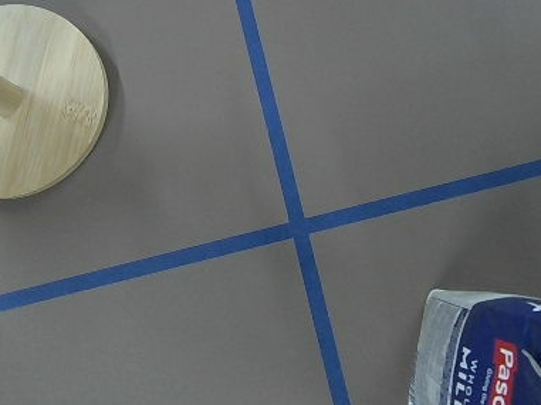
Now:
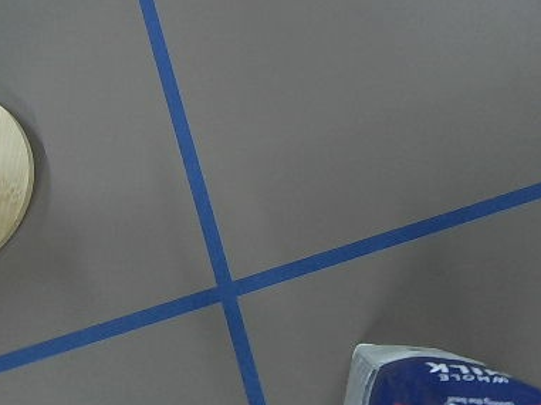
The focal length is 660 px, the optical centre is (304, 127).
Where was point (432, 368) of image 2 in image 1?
[534, 307]
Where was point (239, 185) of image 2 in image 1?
[315, 122]
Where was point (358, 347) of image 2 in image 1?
[433, 292]
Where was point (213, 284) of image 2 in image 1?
[285, 220]
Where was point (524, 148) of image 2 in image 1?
out of view
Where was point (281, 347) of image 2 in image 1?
[353, 287]
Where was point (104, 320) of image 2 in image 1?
[174, 249]
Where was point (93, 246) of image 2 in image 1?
[165, 175]
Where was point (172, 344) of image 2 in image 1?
[242, 277]
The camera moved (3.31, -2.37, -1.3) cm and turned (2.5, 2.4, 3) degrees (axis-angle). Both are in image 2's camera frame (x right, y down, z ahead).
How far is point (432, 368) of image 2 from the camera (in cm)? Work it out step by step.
Match in image 1: (534, 307)
Lens distortion: small
Without the rotation = (534, 307) rotated by (-2.5, -2.4, -3) degrees = (516, 324)
Disparity in x = 516 - 432 = 84 px
Pixels from centre = 516 - 304 = 212 px
Depth = (focal length * move right - pixels from centre * move ahead) / disparity = (660 * 3.31 - 212 * (-1.3)) / 84 = (2184.6 - (-275.6)) / 84 = 2460.2 / 84 = 29.3 cm
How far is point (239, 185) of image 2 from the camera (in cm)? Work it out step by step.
Match in image 1: (315, 122)
Lens distortion: small
Without the rotation = (315, 122) rotated by (-2.5, -2.4, -3) degrees = (288, 151)
Disparity in x = 288 - 239 = 49 px
Pixels from centre = 288 - 304 = -16 px
Depth = (focal length * move right - pixels from centre * move ahead) / disparity = (660 * 3.31 - (-16) * (-1.3)) / 49 = (2184.6 - 20.8) / 49 = 2163.8 / 49 = 44.2 cm
